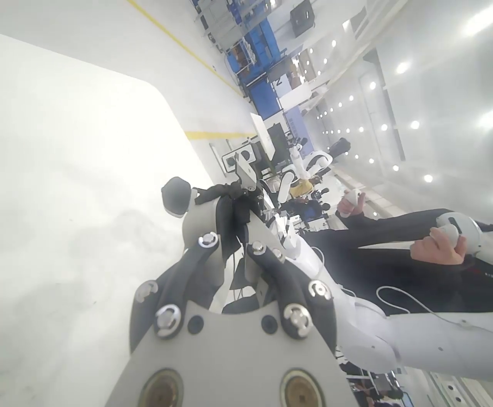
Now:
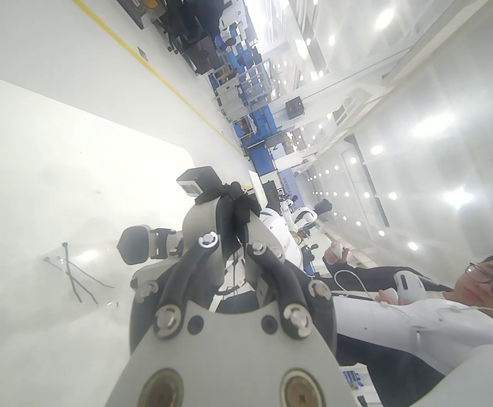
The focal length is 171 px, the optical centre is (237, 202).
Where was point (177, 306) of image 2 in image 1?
on the gripper
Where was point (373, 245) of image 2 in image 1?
[385, 181]
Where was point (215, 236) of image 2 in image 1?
moved
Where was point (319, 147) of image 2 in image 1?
[332, 73]
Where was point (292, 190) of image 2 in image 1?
[300, 132]
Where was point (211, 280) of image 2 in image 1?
on the gripper
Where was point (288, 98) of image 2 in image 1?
[293, 4]
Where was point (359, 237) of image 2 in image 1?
[371, 175]
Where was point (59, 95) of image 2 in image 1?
out of view
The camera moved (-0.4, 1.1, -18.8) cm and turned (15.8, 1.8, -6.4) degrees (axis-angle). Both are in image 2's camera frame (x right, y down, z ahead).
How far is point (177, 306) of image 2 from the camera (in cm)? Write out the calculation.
Same point in image 1: it moves with the camera, so can't triangulate
Depth: about 6.3 cm
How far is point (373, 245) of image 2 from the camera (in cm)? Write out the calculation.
Same point in image 1: (385, 181)
Lens distortion: small
With the camera's turn undone = (385, 181) rotated by (-15.8, -1.8, 6.4) degrees = (377, 245)
Parallax in x = 377 - 373 = 4 px, too small to triangulate
Depth: about 573.5 cm
